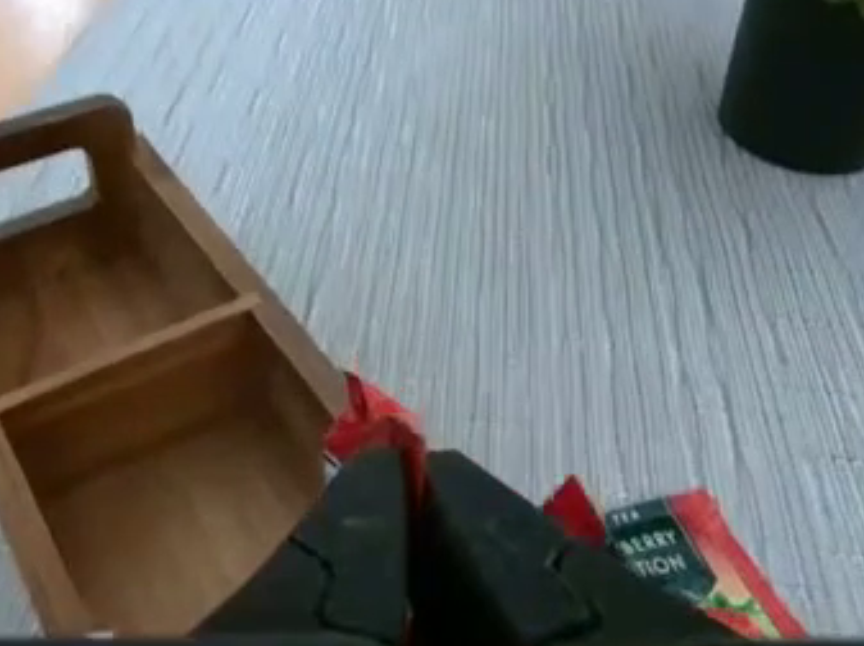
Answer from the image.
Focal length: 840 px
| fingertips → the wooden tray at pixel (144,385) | 0.108 metres |
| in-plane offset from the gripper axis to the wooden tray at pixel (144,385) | left 0.055 metres and down 0.030 metres |
